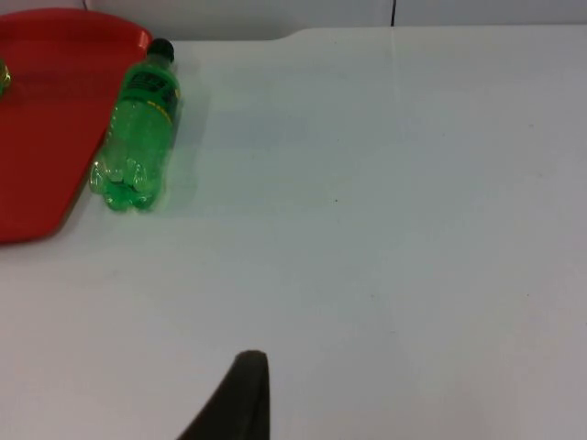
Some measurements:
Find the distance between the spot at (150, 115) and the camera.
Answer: The spot at (150, 115) sits about 55.0 cm away.
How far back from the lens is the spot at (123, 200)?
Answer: I'd estimate 51.9 cm.
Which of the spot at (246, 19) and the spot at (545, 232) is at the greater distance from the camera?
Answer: The spot at (246, 19), by depth.
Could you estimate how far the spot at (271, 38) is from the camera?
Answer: Around 75.3 cm.
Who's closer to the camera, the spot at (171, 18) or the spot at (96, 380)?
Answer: the spot at (96, 380)
